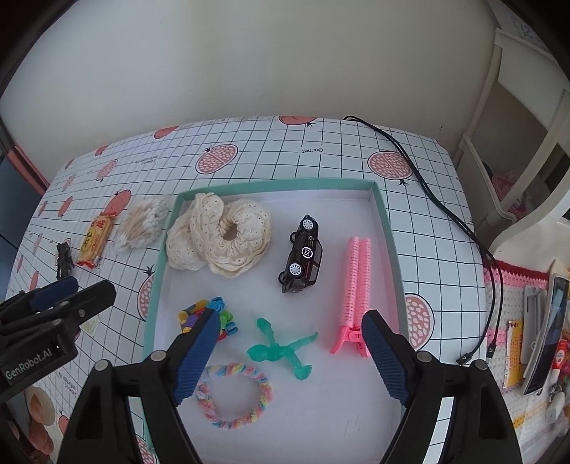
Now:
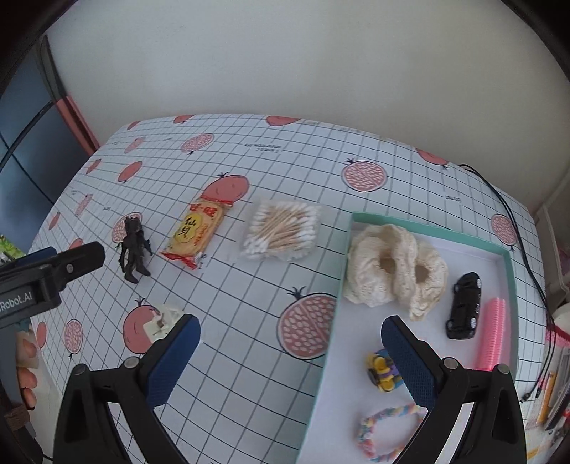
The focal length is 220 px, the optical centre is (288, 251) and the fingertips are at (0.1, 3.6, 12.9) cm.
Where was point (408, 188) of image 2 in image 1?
[257, 156]
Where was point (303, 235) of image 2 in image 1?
[146, 223]
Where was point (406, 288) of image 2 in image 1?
[199, 244]
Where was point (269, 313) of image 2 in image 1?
[133, 290]
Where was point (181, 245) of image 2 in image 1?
[84, 253]
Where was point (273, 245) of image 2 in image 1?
[132, 237]
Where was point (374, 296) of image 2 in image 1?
[182, 258]
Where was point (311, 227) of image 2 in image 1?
[152, 216]
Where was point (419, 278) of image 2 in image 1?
[231, 234]
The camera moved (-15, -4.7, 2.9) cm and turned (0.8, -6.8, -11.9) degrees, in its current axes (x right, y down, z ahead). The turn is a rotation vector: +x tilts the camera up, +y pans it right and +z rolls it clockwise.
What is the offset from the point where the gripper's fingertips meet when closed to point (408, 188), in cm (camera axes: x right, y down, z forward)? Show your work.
In image 1: (257, 156)
Lens distortion: too large to triangulate
Estimated depth ≈ 26.6 cm
Right of the camera ≈ 16.7 cm
Down from the camera ≈ -8.8 cm
Offset = (right, down, depth) - fingertips = (16.7, -8.8, 26.6) - (0.1, 3.6, 12.9) = (16.6, -12.4, 13.7) cm
Is that point where the fingertips would close? no
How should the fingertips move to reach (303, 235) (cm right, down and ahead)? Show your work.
In image 1: (146, 223)
Lens distortion: too large to triangulate
Estimated depth ≈ 21.6 cm
Right of the camera = (x - centre x) * depth / focal length = (303 - 288) * 21.6 / 220 = 1.5 cm
Down from the camera = (y - centre y) * depth / focal length = (235 - 251) * 21.6 / 220 = -1.6 cm
Offset = (right, down, depth) - fingertips = (1.5, -1.6, 21.6) - (0.1, 3.6, 12.9) = (1.4, -5.2, 8.7) cm
Is that point where the fingertips would close? no
